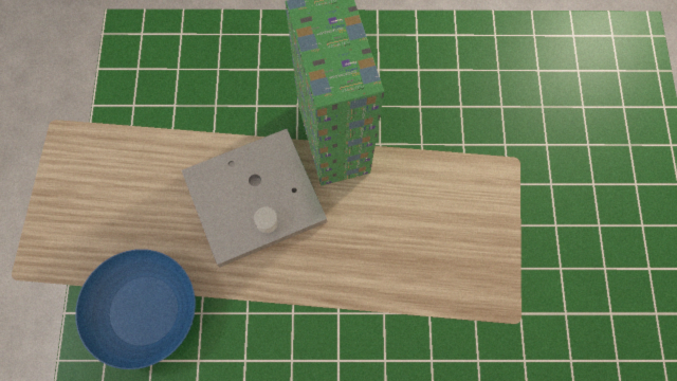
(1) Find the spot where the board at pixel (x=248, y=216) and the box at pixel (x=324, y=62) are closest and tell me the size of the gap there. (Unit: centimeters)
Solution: 1.2 cm.
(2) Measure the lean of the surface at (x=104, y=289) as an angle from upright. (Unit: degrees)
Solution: 49 deg.
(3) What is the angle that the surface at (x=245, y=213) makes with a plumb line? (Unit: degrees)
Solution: 90 deg.
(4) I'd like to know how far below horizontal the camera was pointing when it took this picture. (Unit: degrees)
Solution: 72 deg.
